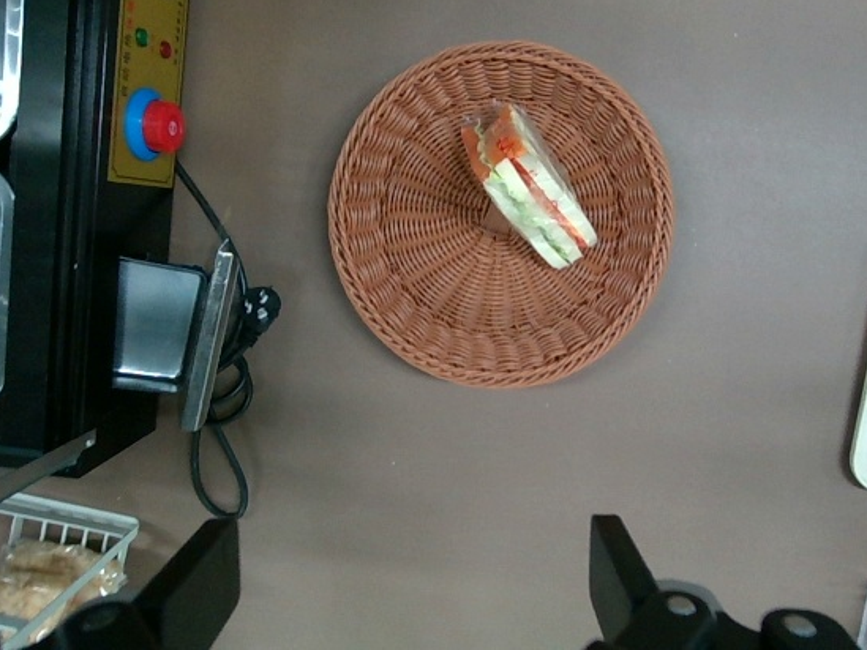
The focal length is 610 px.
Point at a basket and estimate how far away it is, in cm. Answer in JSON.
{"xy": [452, 291], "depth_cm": 56.1}
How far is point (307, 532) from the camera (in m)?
0.592
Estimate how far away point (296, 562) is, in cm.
59.5
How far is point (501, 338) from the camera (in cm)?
56.3
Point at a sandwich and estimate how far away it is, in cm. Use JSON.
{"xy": [529, 191], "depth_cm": 46.2}
